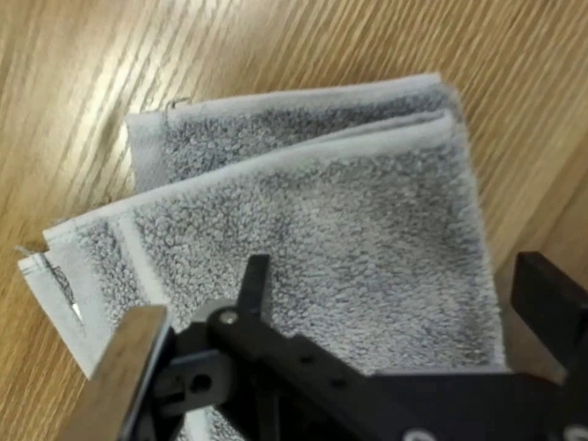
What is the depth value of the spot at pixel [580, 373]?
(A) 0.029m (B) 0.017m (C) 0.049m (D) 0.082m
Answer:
D
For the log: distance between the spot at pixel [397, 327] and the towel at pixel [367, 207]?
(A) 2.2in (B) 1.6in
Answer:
A
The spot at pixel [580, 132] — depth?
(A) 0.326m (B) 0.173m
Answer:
B
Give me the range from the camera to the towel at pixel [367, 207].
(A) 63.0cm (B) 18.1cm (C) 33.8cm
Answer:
B
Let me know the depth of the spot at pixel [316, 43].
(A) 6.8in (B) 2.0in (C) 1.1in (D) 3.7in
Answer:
A
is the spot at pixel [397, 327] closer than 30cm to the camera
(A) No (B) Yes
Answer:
B
